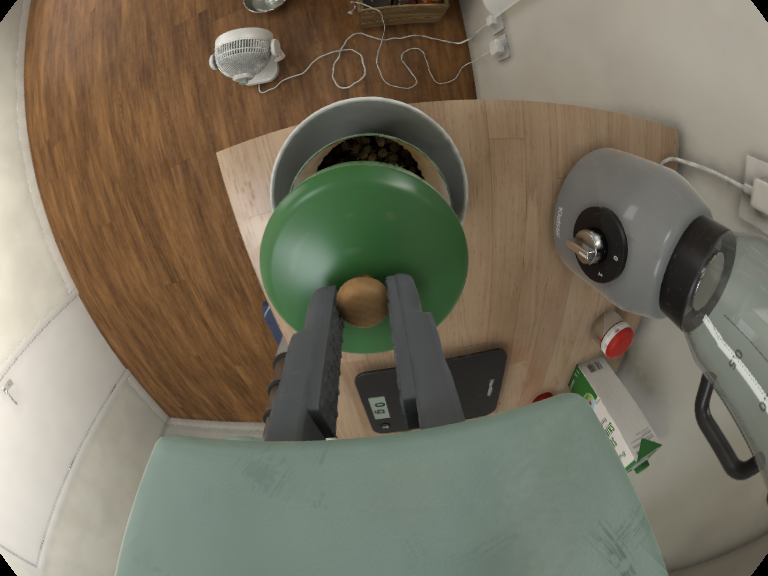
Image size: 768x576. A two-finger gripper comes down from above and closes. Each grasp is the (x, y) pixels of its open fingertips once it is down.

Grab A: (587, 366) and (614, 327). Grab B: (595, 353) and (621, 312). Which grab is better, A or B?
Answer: B

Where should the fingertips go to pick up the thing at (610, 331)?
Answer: [[595, 351], [628, 315]]

